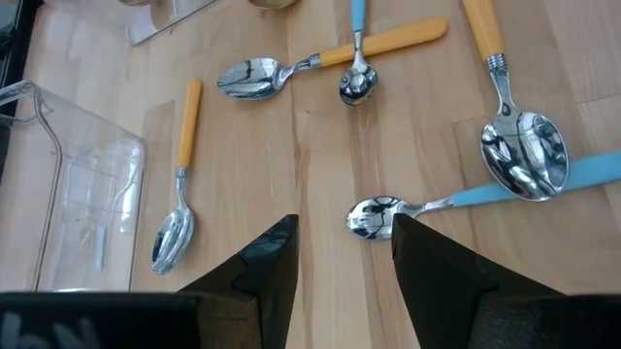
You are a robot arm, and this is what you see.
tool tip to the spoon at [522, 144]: 13 cm
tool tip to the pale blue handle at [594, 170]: 15 cm
